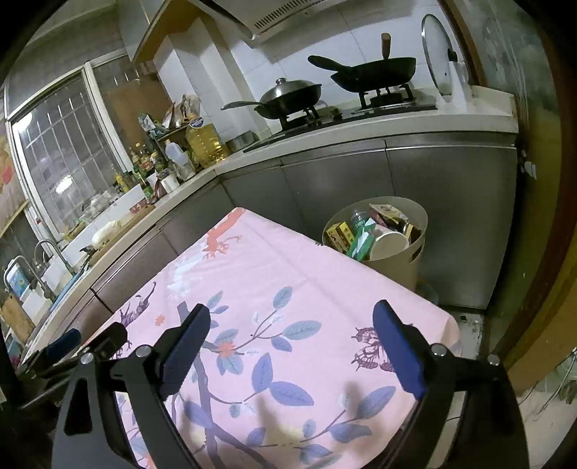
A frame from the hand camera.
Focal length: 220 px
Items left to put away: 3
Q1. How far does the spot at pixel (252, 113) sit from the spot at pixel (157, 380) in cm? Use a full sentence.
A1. distance from the spot at pixel (157, 380) to the spot at pixel (252, 113) is roughly 139.5 cm

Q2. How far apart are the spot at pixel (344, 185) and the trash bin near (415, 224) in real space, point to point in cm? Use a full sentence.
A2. A string stretched from the spot at pixel (344, 185) to the trash bin near (415, 224) would measure 29.6 cm.

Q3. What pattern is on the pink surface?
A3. Blue leaves, branches and flowers

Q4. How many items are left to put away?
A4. There are 3 items left to put away.

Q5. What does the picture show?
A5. A kitchen with pans on a stove along a curved-looking counter, a full bin below, and a pink patterned surface in front of a black gripper.

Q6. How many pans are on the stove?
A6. There are two pans on the stove.

